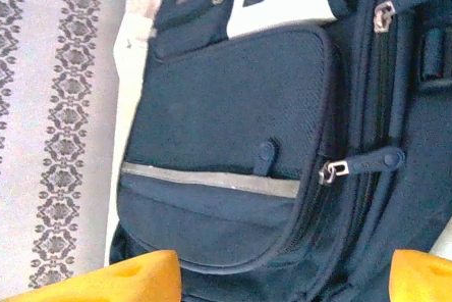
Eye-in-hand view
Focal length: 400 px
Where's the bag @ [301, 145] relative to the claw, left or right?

right

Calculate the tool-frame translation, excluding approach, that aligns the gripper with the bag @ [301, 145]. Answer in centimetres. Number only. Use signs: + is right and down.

(1.0, 3.8)

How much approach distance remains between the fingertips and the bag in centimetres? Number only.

12.6

